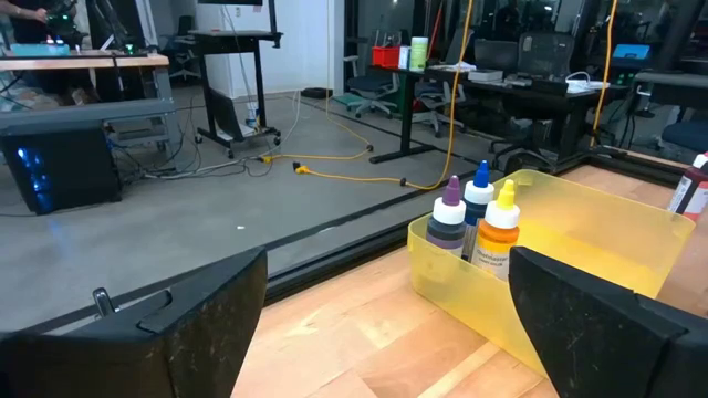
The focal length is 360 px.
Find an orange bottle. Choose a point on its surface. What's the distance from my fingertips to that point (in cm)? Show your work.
Where the fingertips would meet: at (390, 265), depth: about 11.0 cm
Orange bottle: at (498, 233), depth: about 30.1 cm
Ahead = object depth - fingertip depth = 30.1 - 11.0 = 19.1 cm
Right of the fingertips: about 10.9 cm
Down from the fingertips: about 0.7 cm
Straight-line distance = sqrt(ahead^2 + right^2 + down^2) = sqrt(19.1^2 + 10.9^2 + 0.7^2) = 22.0 cm
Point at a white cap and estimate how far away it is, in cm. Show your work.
Pixel: (448, 215)
Edges: (434, 209), (465, 214)
Size in pixels = sqrt((465 - 434)^2 + (214 - 209)^2) = 31 px
Actual size: about 2.6 cm
Depth = focal length * actual size / size in pixels = 360 * 2.6 / 31 = 30.2 cm
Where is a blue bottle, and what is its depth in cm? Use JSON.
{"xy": [478, 198], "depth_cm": 34.3}
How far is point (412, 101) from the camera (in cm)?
278.6
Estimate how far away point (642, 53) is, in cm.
336.3
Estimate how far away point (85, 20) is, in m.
2.12
